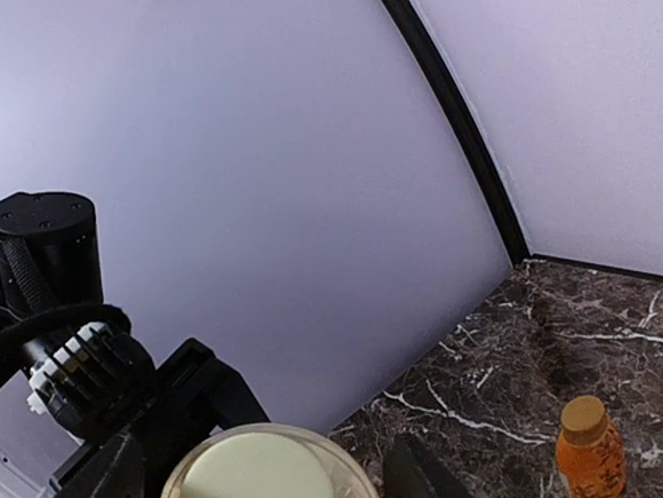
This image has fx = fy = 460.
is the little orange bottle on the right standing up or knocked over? it's standing upright on the dark marbled surface.
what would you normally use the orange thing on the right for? it's a bottle, so it's normally used for holding a drink or some other liquid.
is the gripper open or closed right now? open, with its fingers spread apart
